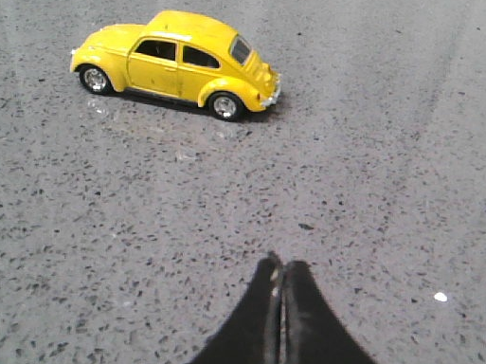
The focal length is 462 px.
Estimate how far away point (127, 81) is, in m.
0.241
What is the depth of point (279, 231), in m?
0.187
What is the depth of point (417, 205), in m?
0.212
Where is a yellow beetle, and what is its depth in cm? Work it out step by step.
Location: (175, 63)
Opposite edges: (84, 41), (281, 81)
Apparent span = sqrt((281 - 84)^2 + (81 - 41)^2) = 201 px
Real span ≈ 10.5 cm
Distance = focal length * real span / apparent span = 462 * 10.5 / 201 = 24.1 cm
